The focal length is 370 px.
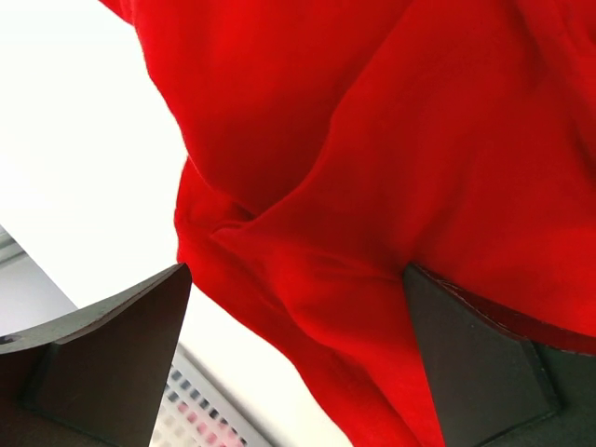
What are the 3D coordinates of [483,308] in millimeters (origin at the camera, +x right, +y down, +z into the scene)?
(48, 21, 95)

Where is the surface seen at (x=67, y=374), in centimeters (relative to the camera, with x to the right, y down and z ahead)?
(-4.7, 2.9, 7.2)

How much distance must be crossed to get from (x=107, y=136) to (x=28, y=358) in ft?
0.63

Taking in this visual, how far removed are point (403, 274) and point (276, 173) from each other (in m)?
0.06

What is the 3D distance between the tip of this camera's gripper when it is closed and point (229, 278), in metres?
0.04

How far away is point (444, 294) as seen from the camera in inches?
4.32

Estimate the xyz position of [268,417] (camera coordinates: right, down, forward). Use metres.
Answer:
(-0.024, 0.150, 0.289)

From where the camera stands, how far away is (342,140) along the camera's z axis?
0.12 metres

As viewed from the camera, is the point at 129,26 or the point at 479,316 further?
the point at 129,26

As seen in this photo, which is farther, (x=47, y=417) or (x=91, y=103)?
(x=91, y=103)

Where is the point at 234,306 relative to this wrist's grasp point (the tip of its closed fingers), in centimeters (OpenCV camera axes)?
(-3.0, 2.0, 2.7)

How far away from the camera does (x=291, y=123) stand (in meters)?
0.13

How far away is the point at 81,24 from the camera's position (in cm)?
18.7

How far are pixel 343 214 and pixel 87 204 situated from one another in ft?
0.77

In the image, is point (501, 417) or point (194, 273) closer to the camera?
point (501, 417)

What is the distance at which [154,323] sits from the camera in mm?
114

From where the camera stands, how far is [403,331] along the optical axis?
142mm

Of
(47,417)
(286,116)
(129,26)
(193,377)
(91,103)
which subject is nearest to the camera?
(47,417)

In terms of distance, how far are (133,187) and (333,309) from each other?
16.1cm

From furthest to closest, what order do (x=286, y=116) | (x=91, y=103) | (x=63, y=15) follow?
(x=91, y=103) → (x=63, y=15) → (x=286, y=116)

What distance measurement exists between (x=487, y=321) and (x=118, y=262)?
29.2 cm

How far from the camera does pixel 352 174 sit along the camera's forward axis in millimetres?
127

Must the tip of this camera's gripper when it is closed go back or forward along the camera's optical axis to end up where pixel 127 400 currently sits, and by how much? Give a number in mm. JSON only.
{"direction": "back", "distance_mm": 53}

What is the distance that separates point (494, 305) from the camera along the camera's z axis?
97mm

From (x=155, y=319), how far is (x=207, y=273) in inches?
2.34

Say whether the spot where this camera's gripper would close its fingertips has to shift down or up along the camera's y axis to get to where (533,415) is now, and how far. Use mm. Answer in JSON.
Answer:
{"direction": "down", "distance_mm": 18}

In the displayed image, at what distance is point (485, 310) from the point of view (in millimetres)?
94
